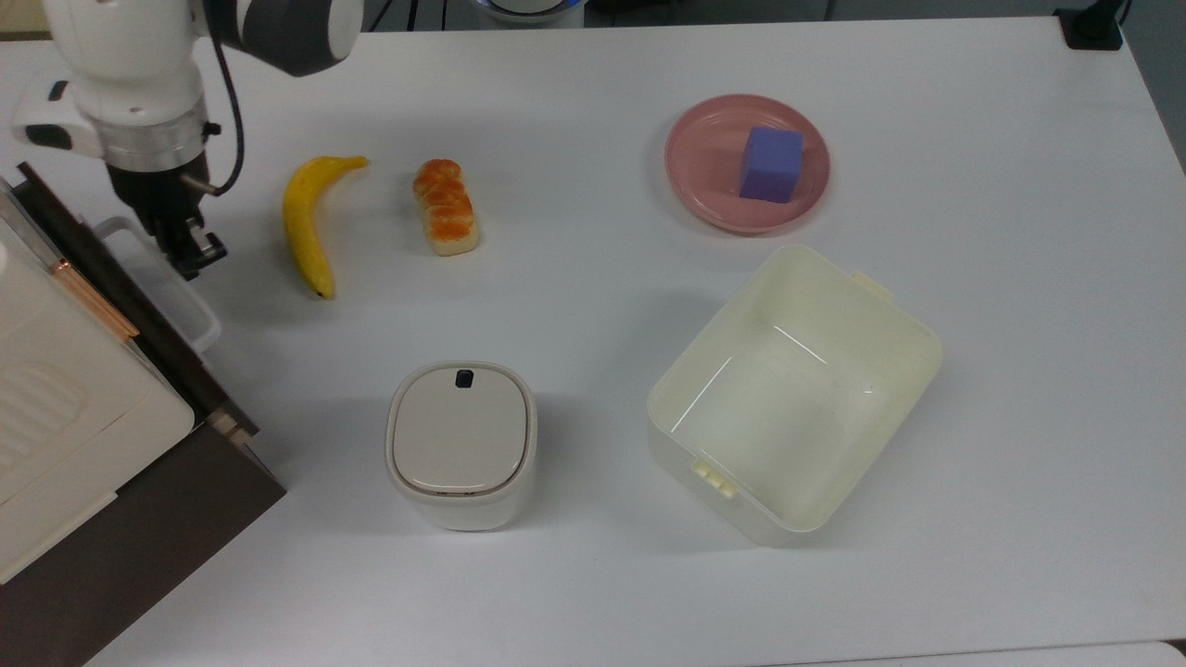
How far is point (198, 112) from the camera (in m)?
0.62
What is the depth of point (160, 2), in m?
0.53
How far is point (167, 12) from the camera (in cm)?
53.7
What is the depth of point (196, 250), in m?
0.71
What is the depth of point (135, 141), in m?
0.59
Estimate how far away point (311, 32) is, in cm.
58.9
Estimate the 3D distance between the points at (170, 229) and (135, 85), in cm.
17.8
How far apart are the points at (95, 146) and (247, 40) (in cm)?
13.6
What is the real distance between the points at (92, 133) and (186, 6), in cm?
11.9
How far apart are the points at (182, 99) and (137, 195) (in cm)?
10.5
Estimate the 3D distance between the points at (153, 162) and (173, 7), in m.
0.13
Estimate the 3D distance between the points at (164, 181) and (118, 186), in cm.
4.4
